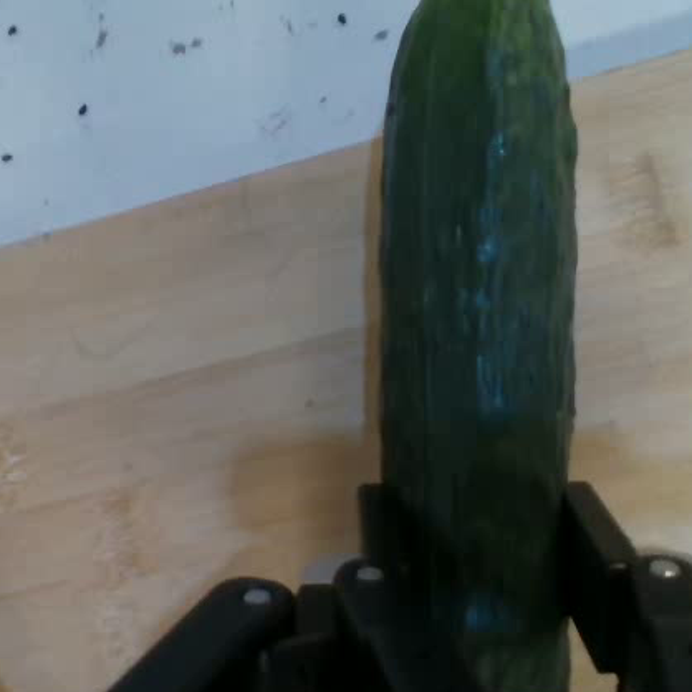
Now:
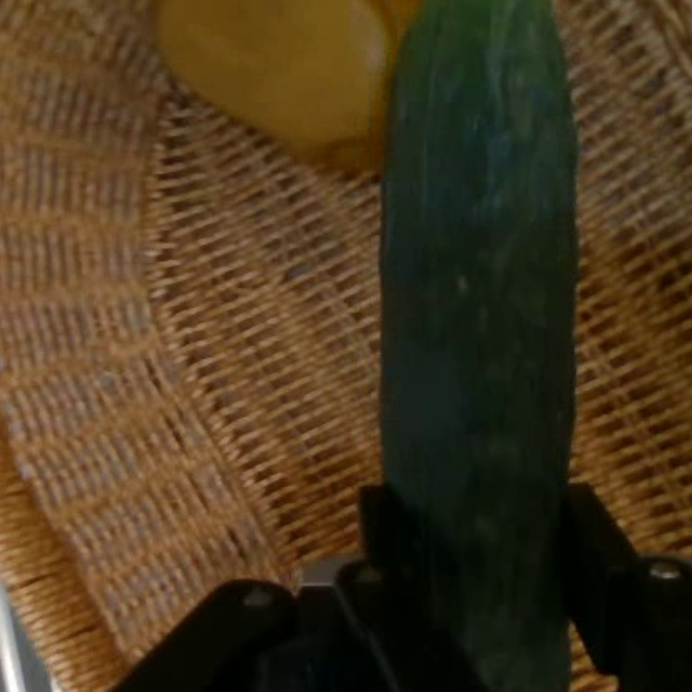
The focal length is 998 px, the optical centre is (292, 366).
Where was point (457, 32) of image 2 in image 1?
moved
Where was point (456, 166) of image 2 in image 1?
moved
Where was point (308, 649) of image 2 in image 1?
moved
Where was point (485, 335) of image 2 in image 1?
moved
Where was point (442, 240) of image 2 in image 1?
moved
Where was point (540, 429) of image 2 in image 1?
moved
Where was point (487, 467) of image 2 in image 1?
moved
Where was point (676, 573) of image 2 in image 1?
on the gripper
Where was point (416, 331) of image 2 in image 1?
moved
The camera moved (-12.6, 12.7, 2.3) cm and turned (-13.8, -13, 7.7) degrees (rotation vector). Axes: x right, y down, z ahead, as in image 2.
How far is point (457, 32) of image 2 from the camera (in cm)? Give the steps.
Match in image 1: it moved, so can't triangulate
Depth by eye ~ 15.7 cm
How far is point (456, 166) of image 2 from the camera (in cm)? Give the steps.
Match in image 1: it moved, so can't triangulate
Depth by eye ~ 15.8 cm
